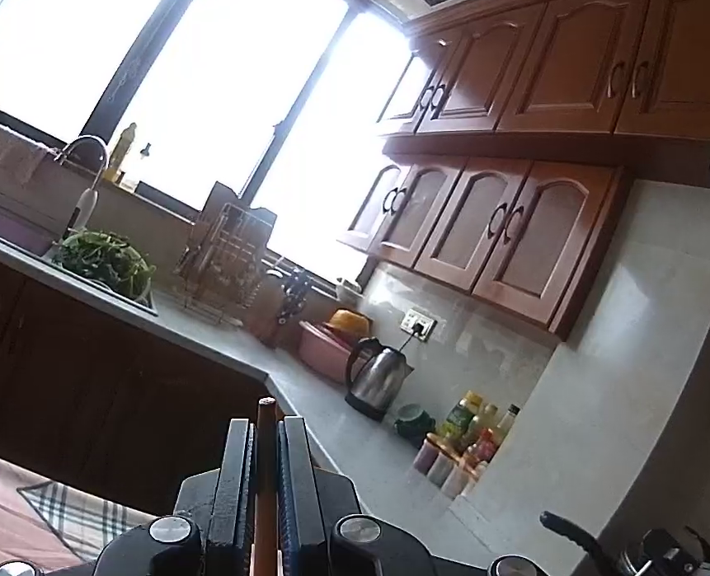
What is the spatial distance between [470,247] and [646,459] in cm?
78.8

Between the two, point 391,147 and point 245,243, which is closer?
point 245,243

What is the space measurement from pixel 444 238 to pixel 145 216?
3.370 ft

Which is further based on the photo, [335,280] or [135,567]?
[335,280]

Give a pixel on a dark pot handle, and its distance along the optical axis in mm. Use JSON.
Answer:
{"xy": [573, 531], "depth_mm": 638}

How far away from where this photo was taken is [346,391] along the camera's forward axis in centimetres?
175.7

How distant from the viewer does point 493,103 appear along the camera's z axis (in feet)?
4.562

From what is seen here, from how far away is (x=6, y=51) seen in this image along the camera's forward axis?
4.897 ft

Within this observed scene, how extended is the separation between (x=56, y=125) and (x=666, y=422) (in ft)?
6.944

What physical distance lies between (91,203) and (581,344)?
4.863 ft

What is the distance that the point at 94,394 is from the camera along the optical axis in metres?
1.216

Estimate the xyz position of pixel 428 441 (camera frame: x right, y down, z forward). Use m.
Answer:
(0.203, 0.399, 1.298)

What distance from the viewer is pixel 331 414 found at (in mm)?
1370

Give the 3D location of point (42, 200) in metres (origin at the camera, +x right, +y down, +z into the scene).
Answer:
(-1.055, -0.313, 1.490)

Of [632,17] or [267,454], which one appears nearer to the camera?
[267,454]

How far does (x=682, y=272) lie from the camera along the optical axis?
889 mm

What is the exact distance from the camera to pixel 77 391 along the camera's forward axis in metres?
1.194

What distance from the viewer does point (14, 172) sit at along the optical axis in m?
1.431
